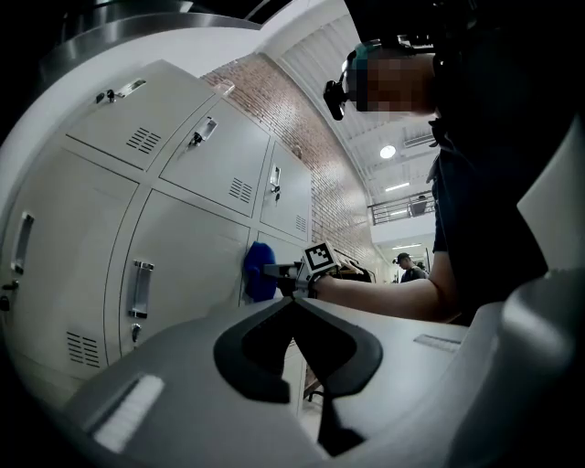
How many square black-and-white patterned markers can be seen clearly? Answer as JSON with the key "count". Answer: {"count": 1}
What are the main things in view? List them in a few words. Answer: lockers, people, brick wall, rounded blue object
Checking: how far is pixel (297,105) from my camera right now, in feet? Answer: 6 feet.
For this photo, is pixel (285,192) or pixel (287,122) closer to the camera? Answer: Pixel (285,192).
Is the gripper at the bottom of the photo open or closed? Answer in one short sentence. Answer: The gripper looks closed, with its fingertips together.
